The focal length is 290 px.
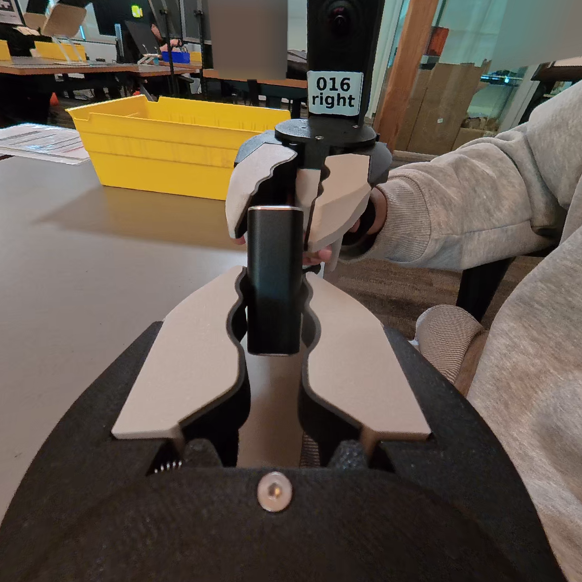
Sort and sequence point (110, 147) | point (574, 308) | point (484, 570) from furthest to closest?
1. point (110, 147)
2. point (574, 308)
3. point (484, 570)

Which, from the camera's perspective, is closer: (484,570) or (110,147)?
(484,570)

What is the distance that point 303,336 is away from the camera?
10.6 cm

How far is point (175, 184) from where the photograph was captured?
43.3cm

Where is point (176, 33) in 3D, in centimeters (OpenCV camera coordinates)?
(-83.2, -184.0, 207.7)

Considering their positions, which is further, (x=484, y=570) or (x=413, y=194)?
(x=413, y=194)

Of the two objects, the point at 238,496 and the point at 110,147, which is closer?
the point at 238,496

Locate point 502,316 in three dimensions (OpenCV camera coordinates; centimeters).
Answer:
(18.9, 2.3, 27.0)

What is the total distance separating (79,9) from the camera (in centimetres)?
193.3

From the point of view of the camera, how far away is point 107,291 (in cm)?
26.4

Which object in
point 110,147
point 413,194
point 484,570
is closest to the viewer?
point 484,570

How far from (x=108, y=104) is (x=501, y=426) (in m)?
0.623

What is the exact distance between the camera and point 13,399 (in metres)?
0.177

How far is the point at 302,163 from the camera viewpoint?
209 mm

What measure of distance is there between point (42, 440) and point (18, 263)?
0.209 m

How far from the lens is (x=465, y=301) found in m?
0.480

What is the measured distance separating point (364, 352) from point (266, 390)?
137 millimetres

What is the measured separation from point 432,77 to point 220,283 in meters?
4.620

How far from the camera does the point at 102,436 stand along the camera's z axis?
0.199 ft

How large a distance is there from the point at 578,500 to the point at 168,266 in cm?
35.4

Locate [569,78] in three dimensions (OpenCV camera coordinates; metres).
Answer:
(0.512, -0.392, 0.567)

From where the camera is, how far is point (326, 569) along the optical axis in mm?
42

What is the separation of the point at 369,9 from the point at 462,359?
0.314 meters
